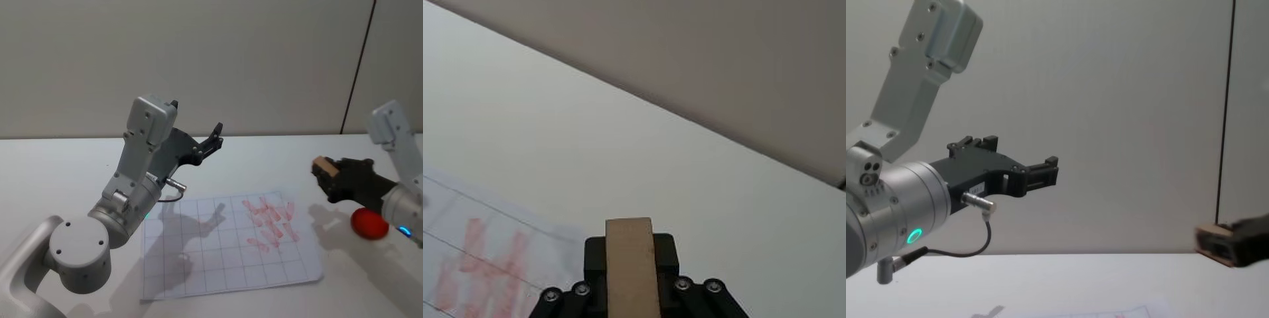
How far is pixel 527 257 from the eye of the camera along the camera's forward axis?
11.76 inches

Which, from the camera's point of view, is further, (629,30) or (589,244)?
(629,30)

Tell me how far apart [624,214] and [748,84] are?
14.9 cm

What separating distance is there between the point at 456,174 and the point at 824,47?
289 mm

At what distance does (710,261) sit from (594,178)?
0.353 feet

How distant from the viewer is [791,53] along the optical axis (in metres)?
0.333

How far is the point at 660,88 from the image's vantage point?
1.354 ft

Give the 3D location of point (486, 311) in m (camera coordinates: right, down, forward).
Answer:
(-0.091, 0.093, 0.270)

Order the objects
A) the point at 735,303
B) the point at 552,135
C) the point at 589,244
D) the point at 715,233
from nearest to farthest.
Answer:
the point at 735,303
the point at 589,244
the point at 715,233
the point at 552,135

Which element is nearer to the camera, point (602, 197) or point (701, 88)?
point (602, 197)

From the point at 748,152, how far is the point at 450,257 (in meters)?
0.254

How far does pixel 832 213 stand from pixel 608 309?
0.278m

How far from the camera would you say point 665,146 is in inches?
15.14

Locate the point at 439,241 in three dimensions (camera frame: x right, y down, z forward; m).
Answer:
(-0.132, 0.056, 0.295)

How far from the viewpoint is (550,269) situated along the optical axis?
29.6 cm

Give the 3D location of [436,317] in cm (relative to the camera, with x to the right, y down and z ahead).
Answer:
(-11.9, 9.5, 26.4)

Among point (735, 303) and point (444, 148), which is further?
point (444, 148)

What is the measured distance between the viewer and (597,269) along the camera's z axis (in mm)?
153

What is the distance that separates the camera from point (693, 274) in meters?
0.312

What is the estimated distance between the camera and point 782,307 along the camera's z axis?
0.308 m

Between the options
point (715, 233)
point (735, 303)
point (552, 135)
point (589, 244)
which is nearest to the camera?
point (735, 303)

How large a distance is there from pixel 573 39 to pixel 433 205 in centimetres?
20.5

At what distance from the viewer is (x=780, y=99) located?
36.1 cm
